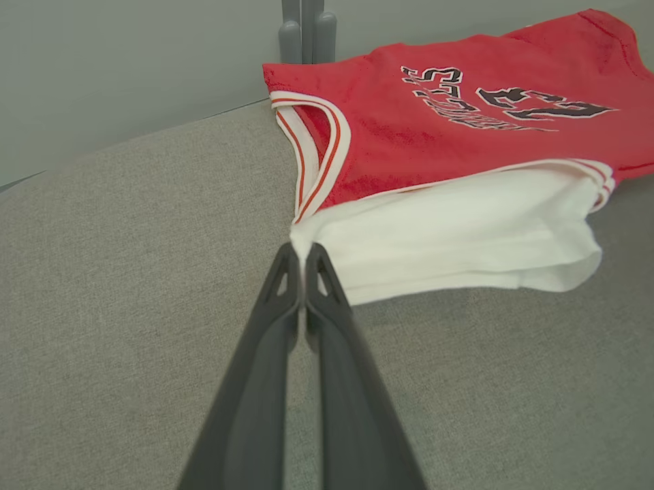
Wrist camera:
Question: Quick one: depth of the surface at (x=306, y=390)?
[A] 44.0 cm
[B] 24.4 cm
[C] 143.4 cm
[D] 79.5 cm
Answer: [B] 24.4 cm

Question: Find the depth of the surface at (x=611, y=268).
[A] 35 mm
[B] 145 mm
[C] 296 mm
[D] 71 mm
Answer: [C] 296 mm

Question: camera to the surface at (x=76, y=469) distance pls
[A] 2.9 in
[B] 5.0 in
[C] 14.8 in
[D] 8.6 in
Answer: [D] 8.6 in

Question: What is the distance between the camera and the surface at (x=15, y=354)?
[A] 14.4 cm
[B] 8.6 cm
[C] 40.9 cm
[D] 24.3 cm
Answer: [D] 24.3 cm

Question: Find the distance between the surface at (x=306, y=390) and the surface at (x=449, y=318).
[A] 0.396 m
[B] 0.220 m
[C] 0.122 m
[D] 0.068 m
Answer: [C] 0.122 m

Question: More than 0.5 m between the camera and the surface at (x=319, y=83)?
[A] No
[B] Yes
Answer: [A] No

